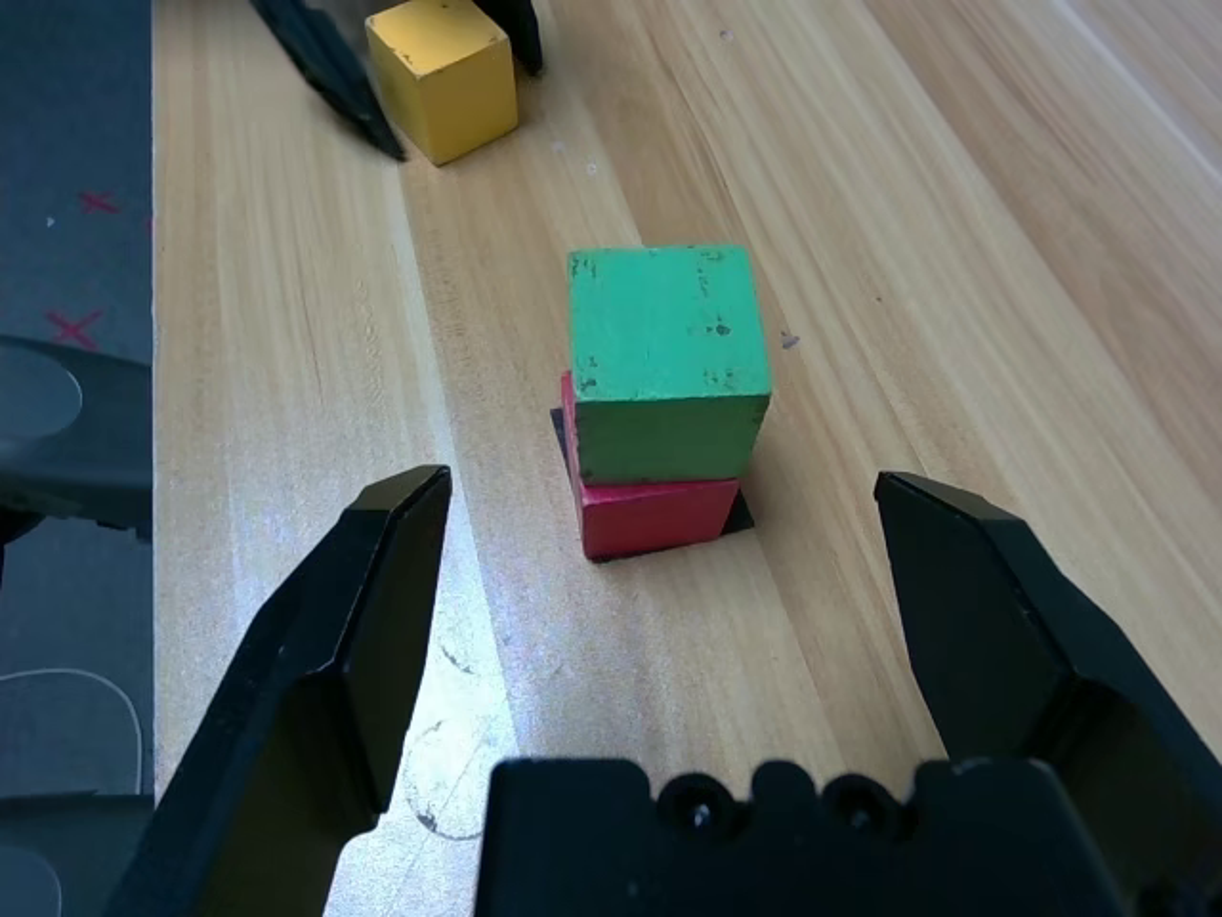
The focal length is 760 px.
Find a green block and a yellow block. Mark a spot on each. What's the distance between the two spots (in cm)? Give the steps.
Green block: pixel (673, 381), depth ≈ 15.4 cm
Yellow block: pixel (443, 62), depth ≈ 26.8 cm
Gap in the image plane ≈ 14.4 cm
Depth gap = 26.8 − 15.4 = 11.4 cm
Distance = √(gap in the image plane² + depth gap²) = √(14.4² + 11.4²) = 18.4 cm
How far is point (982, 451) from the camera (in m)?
0.237
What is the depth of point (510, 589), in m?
0.217
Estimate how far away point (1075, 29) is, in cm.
34.3
